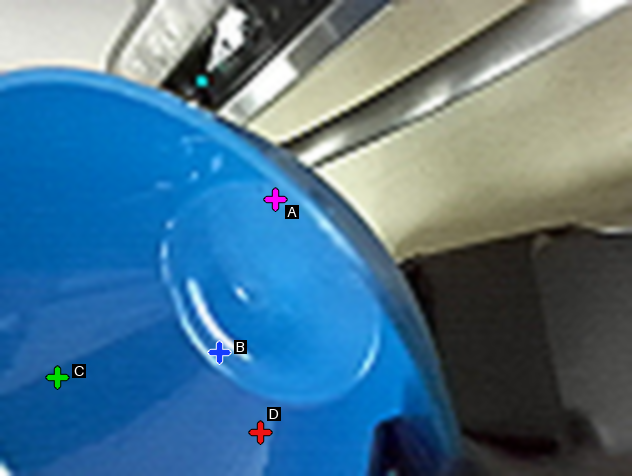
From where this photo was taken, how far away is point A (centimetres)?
about 17.2 cm

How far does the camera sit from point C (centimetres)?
about 18.9 cm

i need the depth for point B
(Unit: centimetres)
about 21.0 cm

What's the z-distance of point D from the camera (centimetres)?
about 19.8 cm

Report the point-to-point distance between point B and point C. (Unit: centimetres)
about 6.3 cm

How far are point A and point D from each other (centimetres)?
about 10.2 cm

